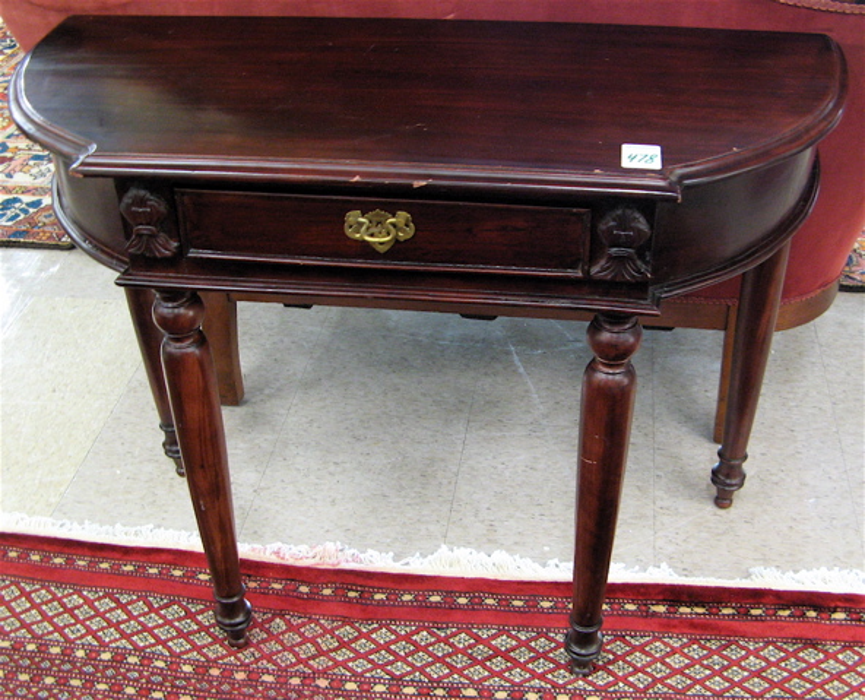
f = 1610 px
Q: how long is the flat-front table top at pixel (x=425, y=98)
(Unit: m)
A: about 1.074 meters
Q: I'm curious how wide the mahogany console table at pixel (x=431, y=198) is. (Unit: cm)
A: about 96.2 centimeters
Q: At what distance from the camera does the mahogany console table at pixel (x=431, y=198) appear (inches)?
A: about 77.6 inches
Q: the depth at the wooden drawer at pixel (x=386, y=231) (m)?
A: about 1.996 meters
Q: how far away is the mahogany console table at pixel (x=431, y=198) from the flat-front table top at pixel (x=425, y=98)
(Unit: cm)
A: about 21.3 centimeters
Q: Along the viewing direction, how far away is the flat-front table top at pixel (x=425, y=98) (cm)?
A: about 212.7 centimeters
